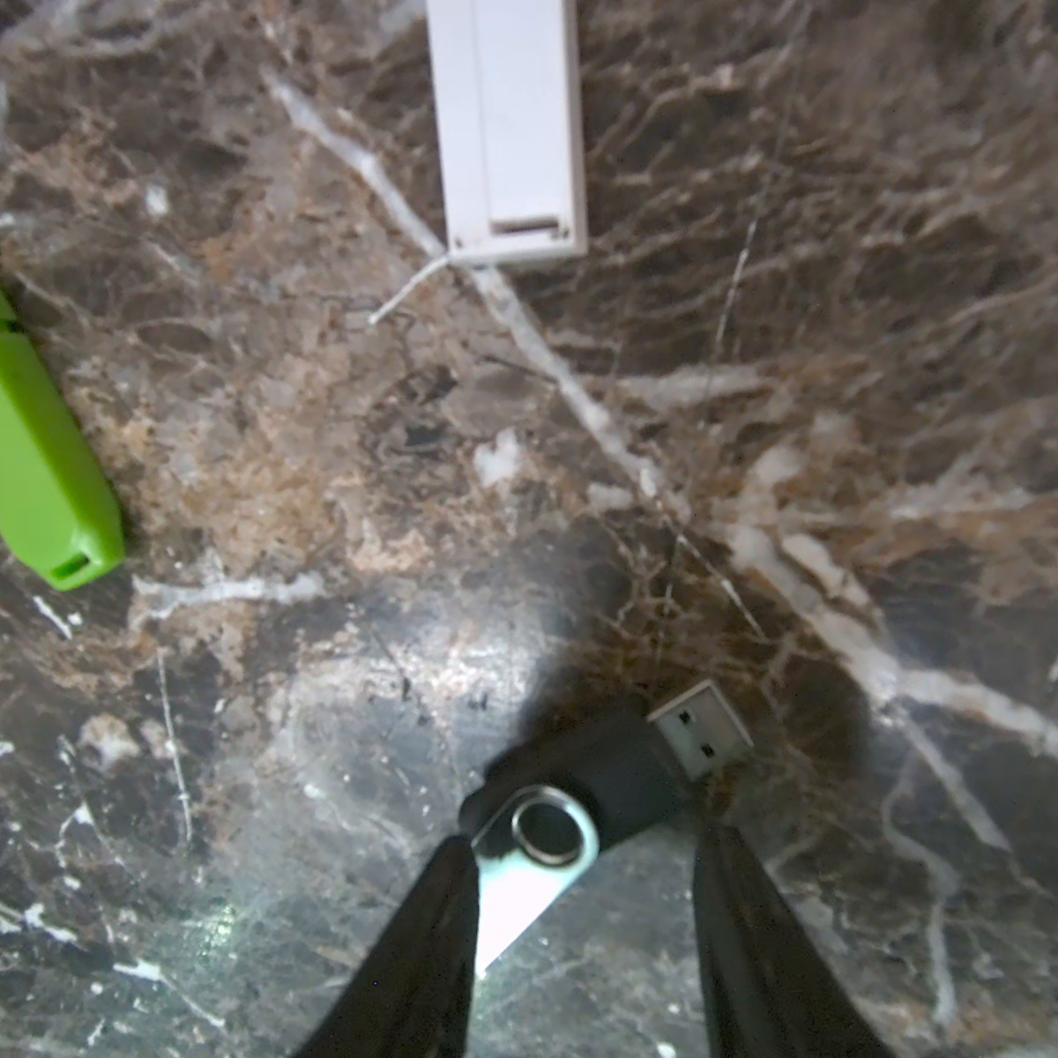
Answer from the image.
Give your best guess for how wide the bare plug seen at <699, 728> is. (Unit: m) ~0.012 metres
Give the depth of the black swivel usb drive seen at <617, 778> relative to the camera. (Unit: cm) ~9.3 centimetres
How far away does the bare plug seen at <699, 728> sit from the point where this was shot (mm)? ~95 millimetres
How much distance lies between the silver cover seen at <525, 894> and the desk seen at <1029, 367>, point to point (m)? ~0.104 metres
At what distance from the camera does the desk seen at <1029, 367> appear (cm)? ~7.7 centimetres
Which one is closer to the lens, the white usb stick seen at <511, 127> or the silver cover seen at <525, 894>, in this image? The white usb stick
